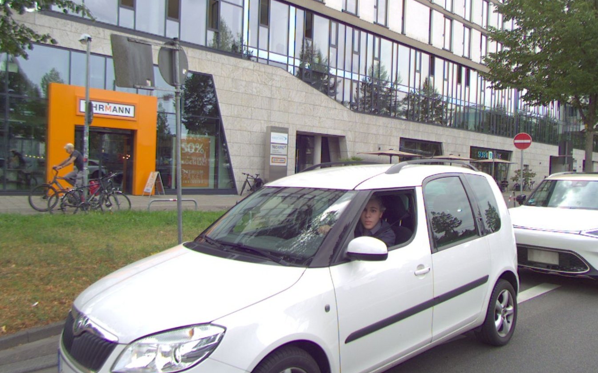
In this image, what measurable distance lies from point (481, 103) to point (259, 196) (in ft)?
126

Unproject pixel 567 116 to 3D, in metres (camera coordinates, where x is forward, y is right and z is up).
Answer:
(56.66, 34.26, 8.63)

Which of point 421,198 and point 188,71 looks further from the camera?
point 188,71

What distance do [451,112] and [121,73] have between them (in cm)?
3303

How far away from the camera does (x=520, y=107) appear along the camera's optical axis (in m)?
42.9

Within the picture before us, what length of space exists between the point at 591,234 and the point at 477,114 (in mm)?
34564

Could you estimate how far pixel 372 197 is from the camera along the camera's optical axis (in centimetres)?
350

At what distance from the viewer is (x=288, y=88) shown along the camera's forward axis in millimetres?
23522

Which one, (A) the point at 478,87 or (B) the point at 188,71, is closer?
(B) the point at 188,71

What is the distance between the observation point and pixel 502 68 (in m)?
18.7

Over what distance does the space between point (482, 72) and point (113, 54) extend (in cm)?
1807

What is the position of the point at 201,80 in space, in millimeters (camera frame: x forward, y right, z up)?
(34153, -7610, 7946)

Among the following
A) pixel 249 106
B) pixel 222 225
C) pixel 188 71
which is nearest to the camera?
pixel 222 225

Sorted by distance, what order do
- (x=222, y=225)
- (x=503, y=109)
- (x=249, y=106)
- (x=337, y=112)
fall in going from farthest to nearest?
(x=503, y=109), (x=337, y=112), (x=249, y=106), (x=222, y=225)

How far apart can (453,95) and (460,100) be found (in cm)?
147

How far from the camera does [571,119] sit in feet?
172

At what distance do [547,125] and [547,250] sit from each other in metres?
47.8

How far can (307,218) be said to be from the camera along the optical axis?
171 inches

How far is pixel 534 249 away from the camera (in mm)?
6319

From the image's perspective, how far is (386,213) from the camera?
359cm

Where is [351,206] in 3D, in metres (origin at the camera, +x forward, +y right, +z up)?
(3.03, 0.36, -0.13)

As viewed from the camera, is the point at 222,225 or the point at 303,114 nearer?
the point at 222,225

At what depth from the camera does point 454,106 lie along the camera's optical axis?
35215mm
